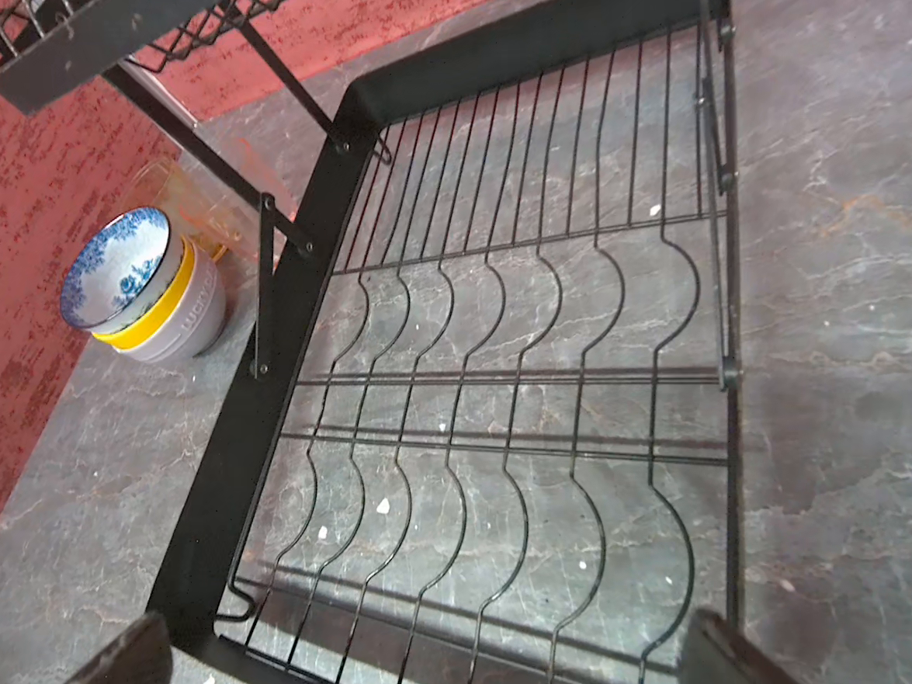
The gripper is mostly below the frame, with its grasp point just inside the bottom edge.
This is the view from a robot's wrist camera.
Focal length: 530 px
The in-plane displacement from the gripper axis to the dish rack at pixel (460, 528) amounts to 2.7 centimeters right and 12.8 centimeters down.
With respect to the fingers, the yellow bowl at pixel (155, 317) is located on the left.
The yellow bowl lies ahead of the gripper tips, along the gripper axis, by 34.0 centimeters.
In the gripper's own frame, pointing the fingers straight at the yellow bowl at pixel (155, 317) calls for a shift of 21.3 centimeters left and 8.7 centimeters down.
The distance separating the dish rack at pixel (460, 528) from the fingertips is 20.5 centimeters.
